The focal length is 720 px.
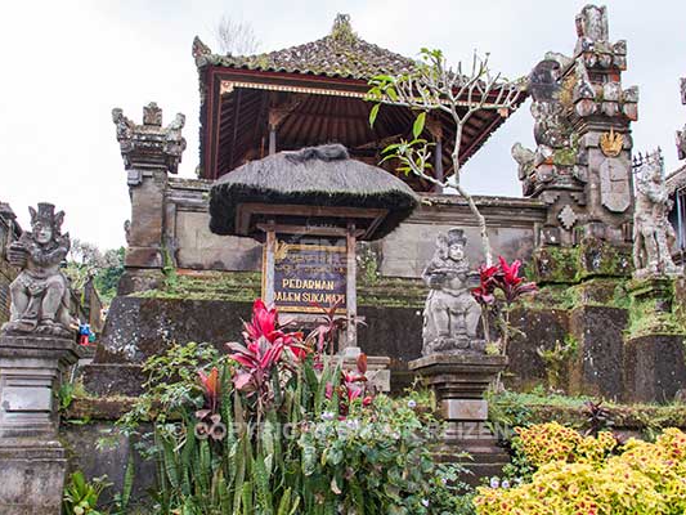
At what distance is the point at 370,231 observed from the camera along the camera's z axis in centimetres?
793

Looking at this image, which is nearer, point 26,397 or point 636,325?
point 26,397

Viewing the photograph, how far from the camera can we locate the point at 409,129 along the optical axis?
43.4 ft

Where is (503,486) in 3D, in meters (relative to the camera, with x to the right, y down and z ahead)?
(1.04, 1.47, 4.67)

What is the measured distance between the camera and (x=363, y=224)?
7.72 m

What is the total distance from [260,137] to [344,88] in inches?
119

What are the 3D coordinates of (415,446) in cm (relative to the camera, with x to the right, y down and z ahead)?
(42, 111, 426)

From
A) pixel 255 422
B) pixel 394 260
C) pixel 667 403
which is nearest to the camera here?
pixel 255 422

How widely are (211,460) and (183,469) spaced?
0.18m

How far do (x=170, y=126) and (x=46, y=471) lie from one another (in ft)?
18.4

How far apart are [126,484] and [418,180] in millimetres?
10252

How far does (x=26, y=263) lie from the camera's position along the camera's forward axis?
5118 mm

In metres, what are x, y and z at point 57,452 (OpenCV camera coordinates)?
(-1.89, 1.29, 4.70)

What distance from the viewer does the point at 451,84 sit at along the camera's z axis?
10.1 metres

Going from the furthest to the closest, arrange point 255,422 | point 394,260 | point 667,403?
point 394,260
point 667,403
point 255,422

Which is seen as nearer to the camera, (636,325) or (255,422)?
(255,422)

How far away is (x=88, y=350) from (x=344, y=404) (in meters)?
10.1

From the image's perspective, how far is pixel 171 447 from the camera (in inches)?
180

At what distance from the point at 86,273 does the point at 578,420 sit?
61.8ft

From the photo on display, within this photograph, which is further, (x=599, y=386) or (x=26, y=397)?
(x=599, y=386)

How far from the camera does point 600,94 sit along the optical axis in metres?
10.1

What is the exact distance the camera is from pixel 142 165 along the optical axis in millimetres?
9305

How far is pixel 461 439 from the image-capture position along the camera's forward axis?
5.34 metres
